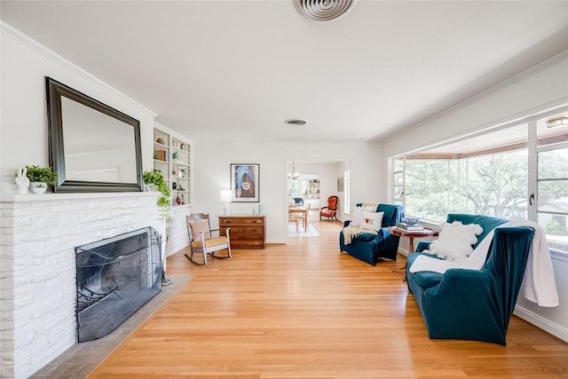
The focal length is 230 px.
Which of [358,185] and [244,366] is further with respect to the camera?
[358,185]

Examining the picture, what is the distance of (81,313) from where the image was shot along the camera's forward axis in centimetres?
201

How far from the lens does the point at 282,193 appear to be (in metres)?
5.54

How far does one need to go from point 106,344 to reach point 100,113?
2.17 metres

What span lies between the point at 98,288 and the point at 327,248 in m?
4.03

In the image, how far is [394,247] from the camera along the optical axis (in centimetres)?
412

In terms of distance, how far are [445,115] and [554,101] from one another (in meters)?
1.37

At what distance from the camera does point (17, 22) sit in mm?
1593

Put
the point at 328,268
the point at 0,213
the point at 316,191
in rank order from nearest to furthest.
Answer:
the point at 0,213 < the point at 328,268 < the point at 316,191

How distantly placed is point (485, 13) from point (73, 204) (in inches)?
131

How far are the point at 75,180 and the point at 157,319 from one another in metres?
1.53

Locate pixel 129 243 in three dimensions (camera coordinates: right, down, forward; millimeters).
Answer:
(-1693, 592, 2553)

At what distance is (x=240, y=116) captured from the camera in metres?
3.63

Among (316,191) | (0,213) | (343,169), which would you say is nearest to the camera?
(0,213)

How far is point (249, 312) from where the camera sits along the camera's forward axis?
2.47 m

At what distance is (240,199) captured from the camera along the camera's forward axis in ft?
18.2

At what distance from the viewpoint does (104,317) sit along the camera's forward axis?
85.0 inches

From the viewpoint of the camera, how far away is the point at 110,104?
2607 millimetres

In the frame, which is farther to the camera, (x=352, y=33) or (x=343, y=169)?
(x=343, y=169)

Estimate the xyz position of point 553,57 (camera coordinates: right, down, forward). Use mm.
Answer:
(2304, -1131, 1997)

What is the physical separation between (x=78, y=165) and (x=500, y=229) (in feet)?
11.8

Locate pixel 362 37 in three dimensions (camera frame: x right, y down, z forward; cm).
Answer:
(58, -112, 172)

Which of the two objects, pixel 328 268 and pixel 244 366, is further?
pixel 328 268
